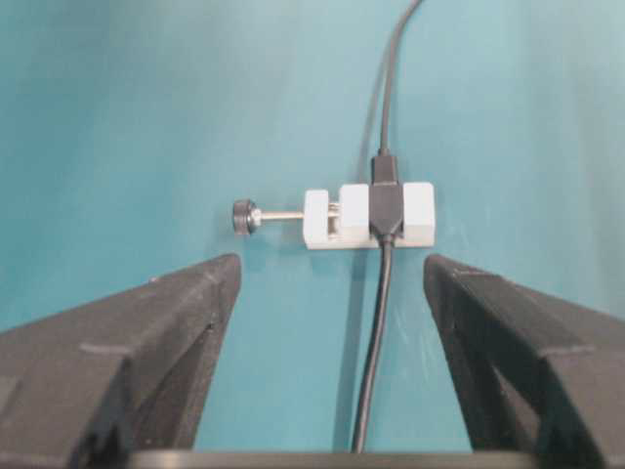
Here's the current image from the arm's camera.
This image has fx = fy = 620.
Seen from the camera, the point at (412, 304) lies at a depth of 30.6 centimetres.
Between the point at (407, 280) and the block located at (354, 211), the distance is 4.6 centimetres.
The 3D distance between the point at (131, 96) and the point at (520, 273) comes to 26.7 centimetres.
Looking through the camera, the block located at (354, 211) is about 30.1 centimetres away.
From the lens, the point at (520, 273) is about 30.8 centimetres away.
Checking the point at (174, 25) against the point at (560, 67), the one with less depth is the point at (560, 67).
